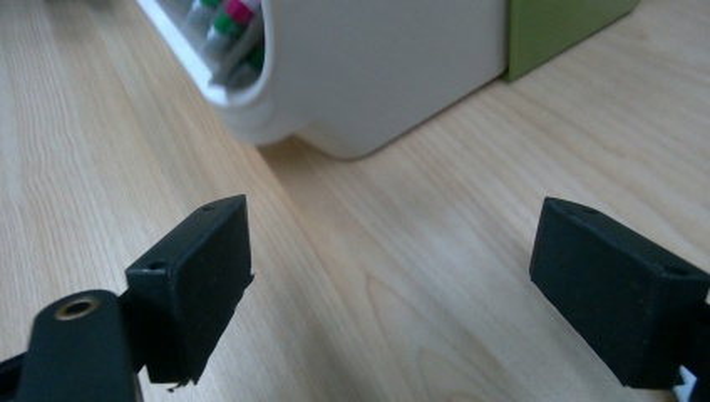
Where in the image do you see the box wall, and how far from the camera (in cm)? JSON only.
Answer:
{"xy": [377, 69], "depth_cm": 12.8}

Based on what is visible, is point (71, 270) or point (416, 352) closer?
point (416, 352)

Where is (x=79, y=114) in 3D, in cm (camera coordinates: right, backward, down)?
(-14.5, -19.1, -4.5)

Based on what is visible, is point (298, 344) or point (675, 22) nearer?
point (298, 344)

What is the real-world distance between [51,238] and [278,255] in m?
0.096

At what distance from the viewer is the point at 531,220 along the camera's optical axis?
147 millimetres

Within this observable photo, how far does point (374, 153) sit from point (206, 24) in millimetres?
86

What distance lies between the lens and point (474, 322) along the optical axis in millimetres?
125

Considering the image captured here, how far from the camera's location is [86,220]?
0.153 m

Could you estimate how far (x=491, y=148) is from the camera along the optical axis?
0.555 ft

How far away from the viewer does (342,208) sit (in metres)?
0.152

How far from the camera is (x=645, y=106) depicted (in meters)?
0.182

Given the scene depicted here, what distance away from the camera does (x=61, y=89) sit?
20.3 cm

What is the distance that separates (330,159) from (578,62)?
0.153m

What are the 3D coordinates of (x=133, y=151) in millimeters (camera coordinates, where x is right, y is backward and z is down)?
(-107, -174, -24)

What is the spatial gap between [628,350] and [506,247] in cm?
7.5

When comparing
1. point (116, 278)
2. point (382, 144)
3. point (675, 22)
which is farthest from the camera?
point (675, 22)

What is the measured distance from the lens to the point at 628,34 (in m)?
0.217
